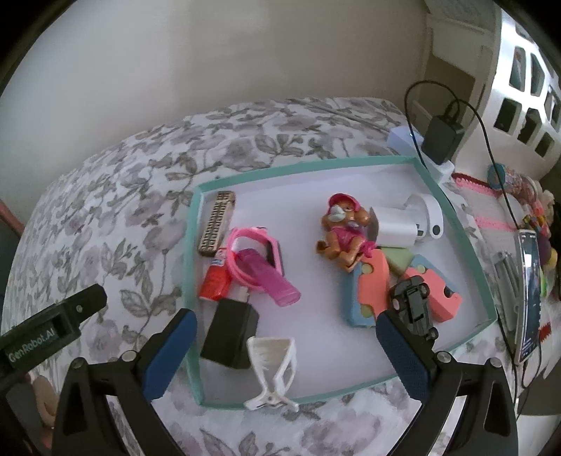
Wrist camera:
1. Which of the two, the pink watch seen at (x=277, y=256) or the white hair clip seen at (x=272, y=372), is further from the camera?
pink watch
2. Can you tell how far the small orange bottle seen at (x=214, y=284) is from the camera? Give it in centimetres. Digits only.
18.0
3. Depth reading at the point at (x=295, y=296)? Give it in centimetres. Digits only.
15.0
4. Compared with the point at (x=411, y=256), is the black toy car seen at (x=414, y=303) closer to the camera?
Yes.
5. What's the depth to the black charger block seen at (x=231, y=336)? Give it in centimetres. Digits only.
14.0
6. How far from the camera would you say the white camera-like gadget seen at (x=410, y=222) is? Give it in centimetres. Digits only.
17.8
